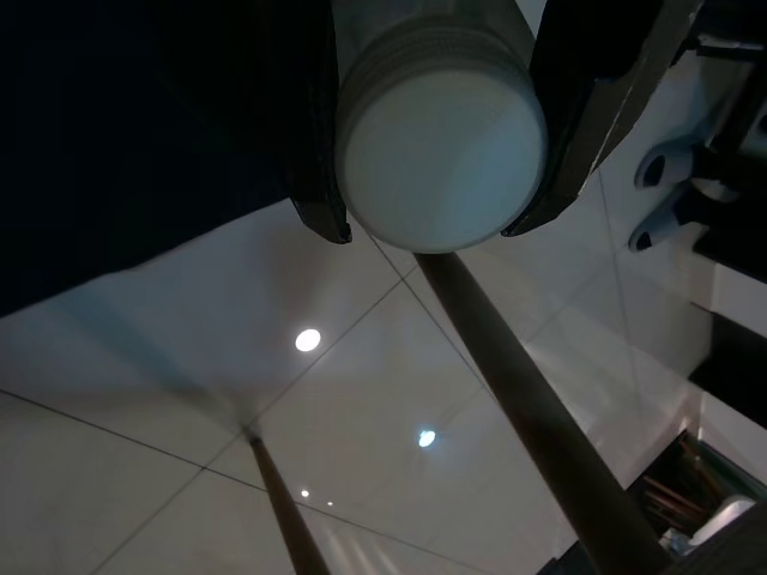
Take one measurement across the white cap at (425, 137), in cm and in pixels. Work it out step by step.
Real span ≈ 3.2 cm
Opposite edges: (339, 137), (545, 137)
Span in the image = 545 - 339 = 206 px
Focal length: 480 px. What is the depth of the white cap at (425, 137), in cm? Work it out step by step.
Depth = focal length · real span / span in the image = 480 · 3.2 / 206 = 7.5 cm
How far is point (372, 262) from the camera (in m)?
0.97
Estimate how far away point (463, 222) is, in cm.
8.6
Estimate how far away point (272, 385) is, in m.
0.99
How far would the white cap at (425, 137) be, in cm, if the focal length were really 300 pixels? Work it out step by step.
Depth = focal length · real span / span in the image = 300 · 3.2 / 206 = 4.7 cm
